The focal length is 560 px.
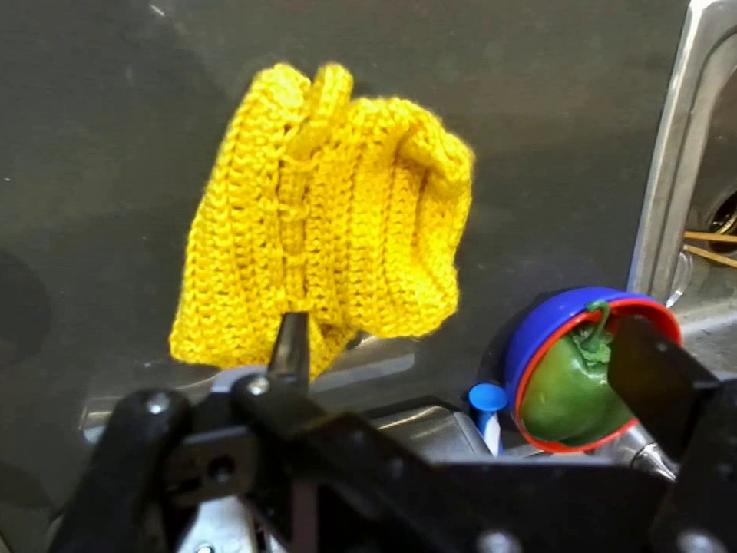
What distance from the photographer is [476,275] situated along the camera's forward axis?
1.345 ft

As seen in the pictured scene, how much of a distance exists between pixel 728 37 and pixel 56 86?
16.46 inches

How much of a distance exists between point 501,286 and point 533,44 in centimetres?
16.7

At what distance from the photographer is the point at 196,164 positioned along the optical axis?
0.315 metres

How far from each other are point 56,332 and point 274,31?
216 millimetres

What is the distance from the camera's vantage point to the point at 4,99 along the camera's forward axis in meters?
0.274

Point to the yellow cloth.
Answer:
[328, 230]

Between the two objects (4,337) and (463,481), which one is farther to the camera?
(4,337)

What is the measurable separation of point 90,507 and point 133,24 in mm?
263

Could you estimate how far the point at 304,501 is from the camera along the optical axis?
9.7 cm

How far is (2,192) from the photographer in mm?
291

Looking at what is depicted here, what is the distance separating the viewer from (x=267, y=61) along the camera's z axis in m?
0.303

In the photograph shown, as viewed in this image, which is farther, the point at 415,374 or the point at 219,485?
the point at 415,374

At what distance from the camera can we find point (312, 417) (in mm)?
101

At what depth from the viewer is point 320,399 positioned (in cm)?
41.4

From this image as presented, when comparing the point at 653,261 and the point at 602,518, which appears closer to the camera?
the point at 602,518

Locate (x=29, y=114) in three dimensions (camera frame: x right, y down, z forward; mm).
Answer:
(-170, -81, 280)

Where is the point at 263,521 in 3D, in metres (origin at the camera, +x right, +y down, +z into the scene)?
(-0.021, 0.048, 0.110)
